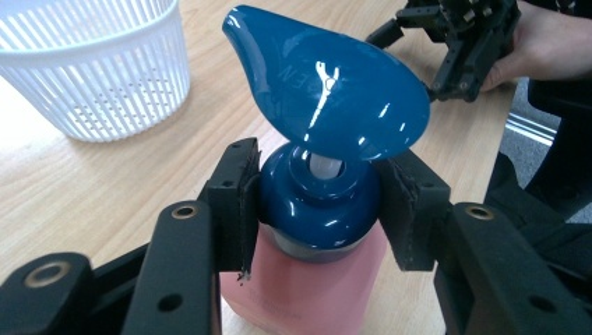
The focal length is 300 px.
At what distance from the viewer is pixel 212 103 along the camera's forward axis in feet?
0.970

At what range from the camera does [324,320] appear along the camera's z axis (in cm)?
9.4

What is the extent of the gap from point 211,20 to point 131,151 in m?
0.204

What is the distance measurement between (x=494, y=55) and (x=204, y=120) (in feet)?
0.843

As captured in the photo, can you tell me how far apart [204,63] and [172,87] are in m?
0.081

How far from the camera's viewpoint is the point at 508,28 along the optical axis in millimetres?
248

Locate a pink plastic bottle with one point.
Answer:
(307, 286)

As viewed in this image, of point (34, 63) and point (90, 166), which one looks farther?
point (90, 166)

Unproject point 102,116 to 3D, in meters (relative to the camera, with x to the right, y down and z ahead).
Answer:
(-0.151, -0.040, 0.234)

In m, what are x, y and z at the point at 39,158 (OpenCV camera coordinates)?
(-0.215, -0.008, 0.252)

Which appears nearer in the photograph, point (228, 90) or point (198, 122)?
point (198, 122)

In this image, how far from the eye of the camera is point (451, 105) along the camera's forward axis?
12.23 inches

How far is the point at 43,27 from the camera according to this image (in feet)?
0.785

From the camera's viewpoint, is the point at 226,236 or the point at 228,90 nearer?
the point at 226,236

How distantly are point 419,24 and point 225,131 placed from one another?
0.220 meters

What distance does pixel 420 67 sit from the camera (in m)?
0.341

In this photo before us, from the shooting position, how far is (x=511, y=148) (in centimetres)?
111.0

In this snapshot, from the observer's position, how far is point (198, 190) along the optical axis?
0.243m
